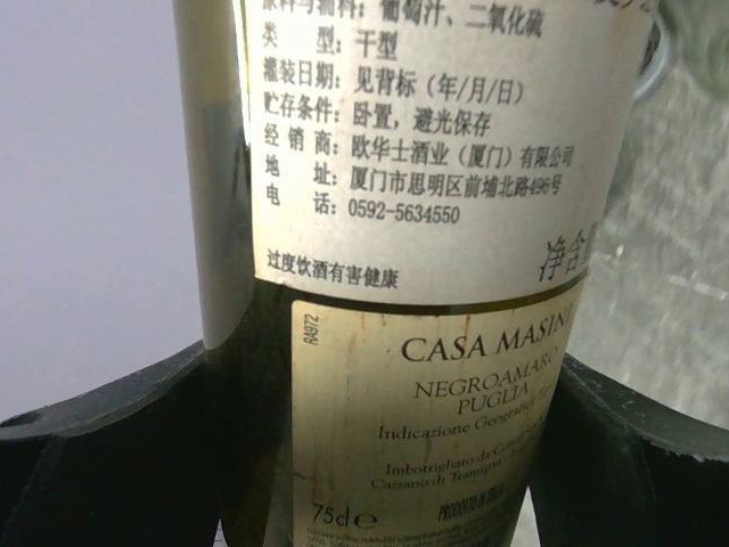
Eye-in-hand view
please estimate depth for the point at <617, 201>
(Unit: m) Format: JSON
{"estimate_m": 0.409}
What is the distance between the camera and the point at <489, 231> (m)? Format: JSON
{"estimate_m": 0.063}
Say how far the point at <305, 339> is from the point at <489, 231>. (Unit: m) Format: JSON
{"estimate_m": 0.029}
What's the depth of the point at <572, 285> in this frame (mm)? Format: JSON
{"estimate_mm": 75}
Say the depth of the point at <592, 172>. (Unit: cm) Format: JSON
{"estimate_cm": 6.7}
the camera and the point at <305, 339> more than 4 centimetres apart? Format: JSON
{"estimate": true}
